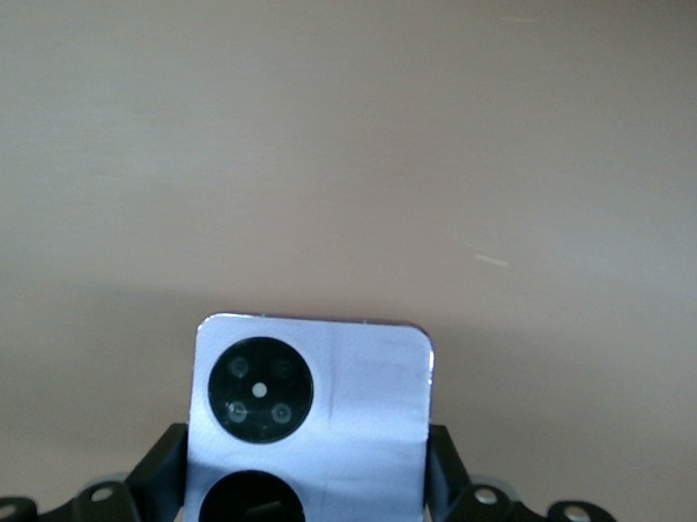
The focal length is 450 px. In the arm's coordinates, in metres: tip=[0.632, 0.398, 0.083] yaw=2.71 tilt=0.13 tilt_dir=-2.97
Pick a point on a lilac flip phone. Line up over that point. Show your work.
Lilac flip phone: at (310, 434)
Where the gripper would land: (312, 441)
Offset right in the picture ≈ -0.001 m
Offset up in the picture ≈ 0.010 m
Picture right, in the arm's axes = (cos(yaw), sin(yaw)) = (cos(2.71), sin(2.71)) = (-0.908, 0.418)
Picture up, in the arm's axes = (-sin(yaw), cos(yaw)) = (-0.418, -0.908)
Move = offset right × picture right + offset up × picture up = -0.001 × (-0.908, 0.418) + 0.010 × (-0.418, -0.908) = (-0.003, -0.009) m
Target = tip + move = (0.632, 0.398) + (-0.003, -0.009) = (0.629, 0.389) m
Distance to move = √((-0.003)² + (-0.009)²) = 0.009 m
Lined up already (within 0.02 m)? 0.009 < 0.02, so yes
